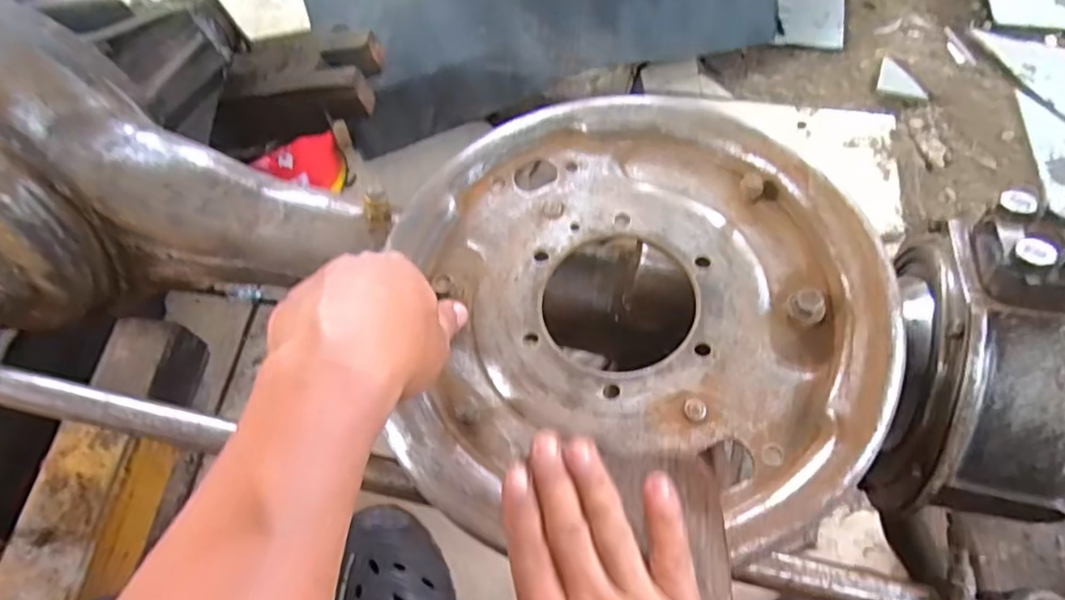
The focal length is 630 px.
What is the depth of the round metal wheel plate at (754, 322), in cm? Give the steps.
Edges: (387, 241), (897, 241)
Actual size ~ 30.2 cm
Apparent size = 897 - 387 = 510 px
Distance from the camera = focal length * actual size / apparent size = 630 * 30.2 / 510 = 37.3 cm
